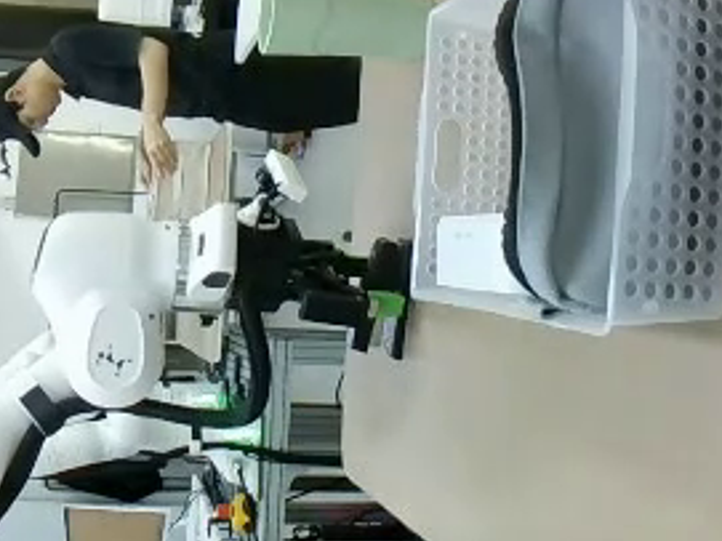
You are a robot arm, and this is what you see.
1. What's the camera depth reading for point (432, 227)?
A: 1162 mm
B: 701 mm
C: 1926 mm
B
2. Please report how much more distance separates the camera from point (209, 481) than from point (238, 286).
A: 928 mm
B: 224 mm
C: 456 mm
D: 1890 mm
D
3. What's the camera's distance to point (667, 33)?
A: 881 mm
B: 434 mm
B
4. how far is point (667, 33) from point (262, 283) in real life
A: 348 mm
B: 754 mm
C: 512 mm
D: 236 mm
C
